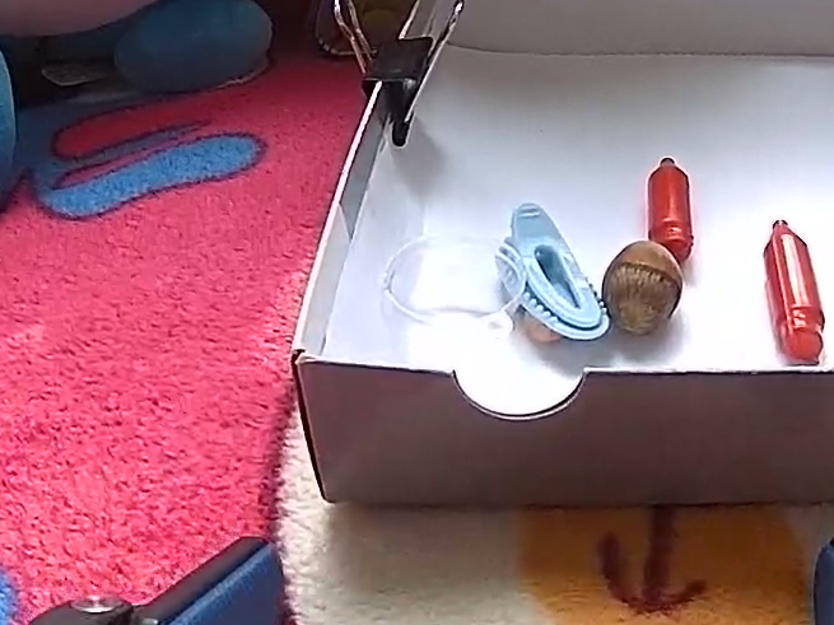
Check whether the width of the acorn at (641, 285) is under 1.6 inches.
=> yes
Calculate the distance from the acorn at (641, 285) to the black binder clip at (394, 68). [inches] A rough figure will do. Reply in plain English.
=> Around 4 inches.
How much distance separates the camera from the blue clip at (563, 297)? [inches] A rough figure will do. Reply in plain English.
=> About 8 inches.
